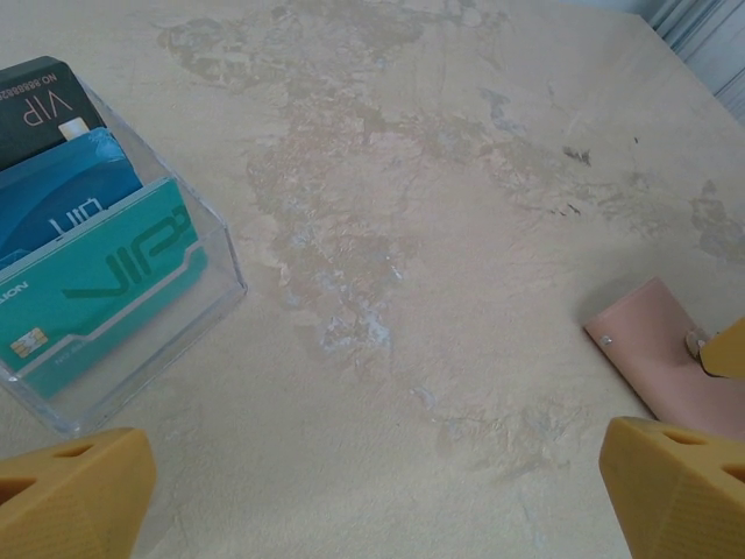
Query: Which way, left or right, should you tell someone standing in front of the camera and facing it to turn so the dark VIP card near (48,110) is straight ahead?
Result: right
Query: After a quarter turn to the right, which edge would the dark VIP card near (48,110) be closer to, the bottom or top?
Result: top
